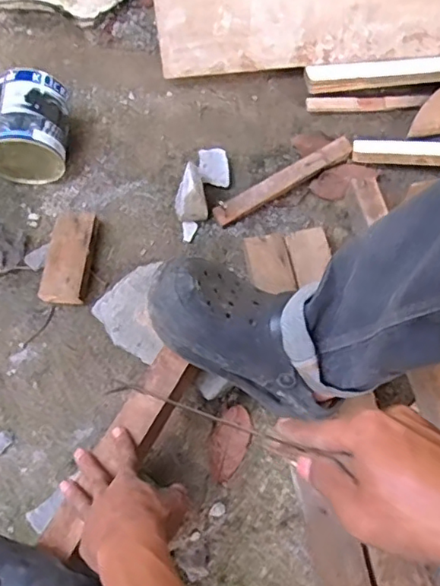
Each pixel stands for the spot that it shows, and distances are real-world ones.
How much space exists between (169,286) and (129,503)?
21.2cm

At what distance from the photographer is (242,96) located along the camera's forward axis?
3.073ft

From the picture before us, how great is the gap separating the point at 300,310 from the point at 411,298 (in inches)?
5.67

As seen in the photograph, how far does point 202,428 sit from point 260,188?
0.354 metres

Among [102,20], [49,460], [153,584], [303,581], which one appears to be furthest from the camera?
[102,20]

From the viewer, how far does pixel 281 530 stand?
2.274ft

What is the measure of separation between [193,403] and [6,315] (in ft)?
0.956

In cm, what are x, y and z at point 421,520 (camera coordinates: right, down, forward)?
(10.3, 11.6, 29.0)

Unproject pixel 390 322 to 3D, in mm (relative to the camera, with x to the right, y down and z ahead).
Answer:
(147, 26, 486)

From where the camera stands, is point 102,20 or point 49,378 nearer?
point 49,378

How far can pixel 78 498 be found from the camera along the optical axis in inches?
22.83

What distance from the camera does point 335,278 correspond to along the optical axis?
1.869ft

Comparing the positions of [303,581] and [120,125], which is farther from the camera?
[120,125]

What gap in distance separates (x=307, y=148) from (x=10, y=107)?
17.29 inches

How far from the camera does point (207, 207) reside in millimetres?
829

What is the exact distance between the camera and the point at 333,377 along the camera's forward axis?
58.4cm

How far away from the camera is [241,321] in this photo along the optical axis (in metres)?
0.605

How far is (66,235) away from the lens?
814 millimetres

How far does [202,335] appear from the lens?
0.597 meters

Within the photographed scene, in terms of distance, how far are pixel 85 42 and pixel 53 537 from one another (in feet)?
2.578

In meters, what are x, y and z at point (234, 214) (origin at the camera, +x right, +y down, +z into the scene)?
(0.021, -0.116, 0.837)

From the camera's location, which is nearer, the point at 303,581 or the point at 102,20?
the point at 303,581

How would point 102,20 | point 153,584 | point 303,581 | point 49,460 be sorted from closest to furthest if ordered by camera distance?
point 153,584 → point 303,581 → point 49,460 → point 102,20
